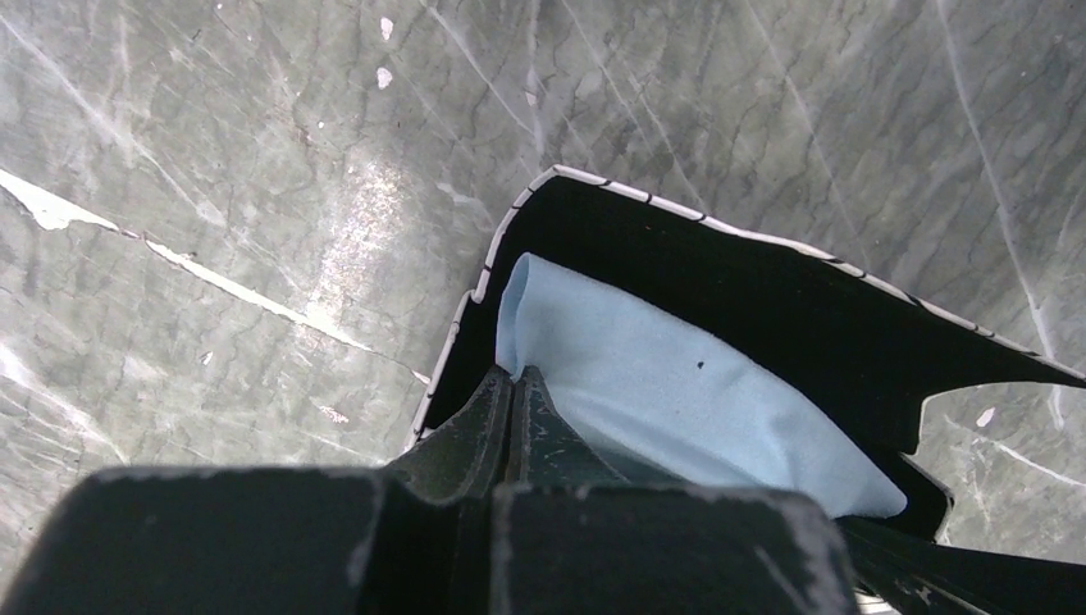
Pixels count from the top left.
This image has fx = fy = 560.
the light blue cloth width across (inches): 1.7
